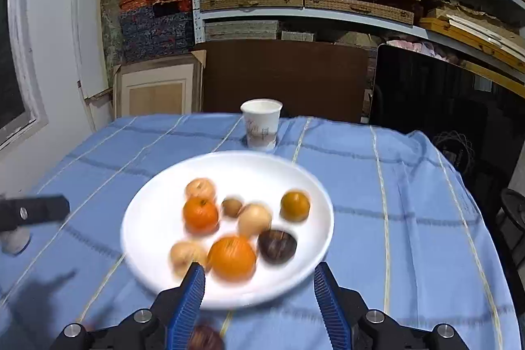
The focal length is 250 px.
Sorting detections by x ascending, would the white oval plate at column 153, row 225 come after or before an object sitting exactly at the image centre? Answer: before
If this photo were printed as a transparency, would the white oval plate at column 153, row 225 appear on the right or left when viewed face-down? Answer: right
